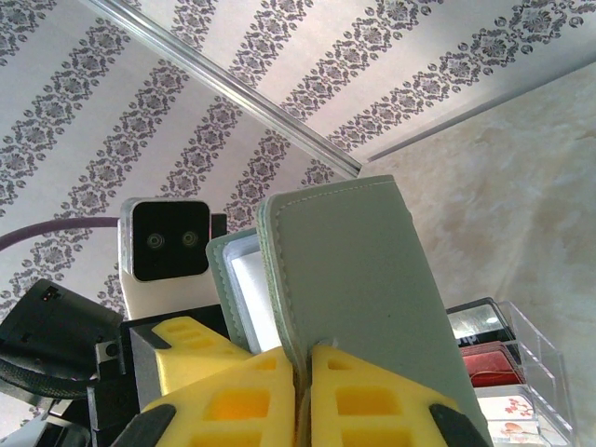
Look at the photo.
> By what amount is the spot at pixel (560,295) deeper than the spot at pixel (380,181)?
Options: 376 mm | 126 mm | 218 mm | 648 mm
218 mm
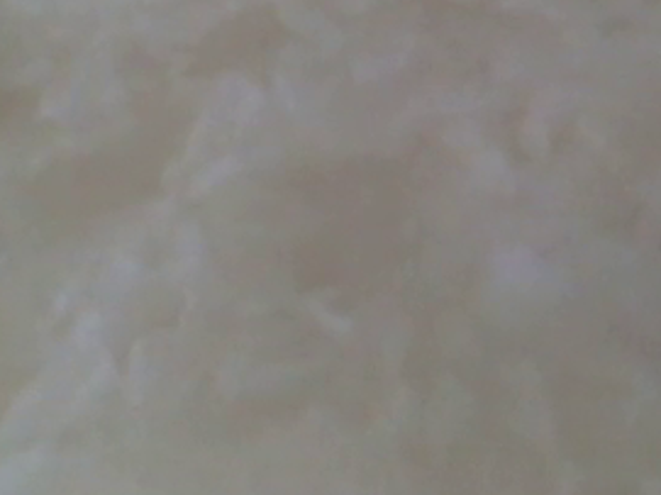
> By what amount is the spot at pixel (367,125) deeper than the spot at pixel (452,371)?
Options: 17 mm | 11 mm | 43 mm | 28 mm
43 mm
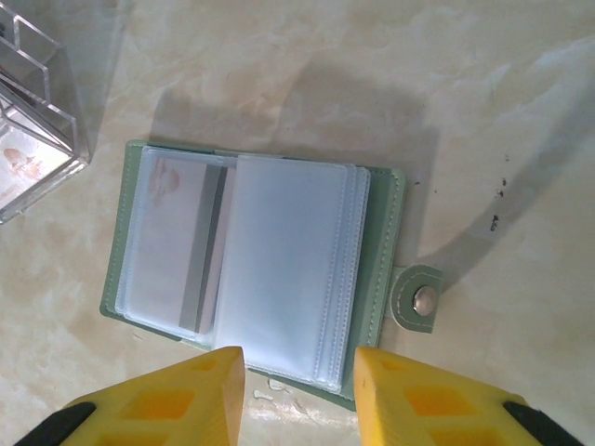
> By what amount is the spot at pixel (2,225) deeper than the spot at pixel (309,172)?
Options: 212 mm | 111 mm | 58 mm
111 mm
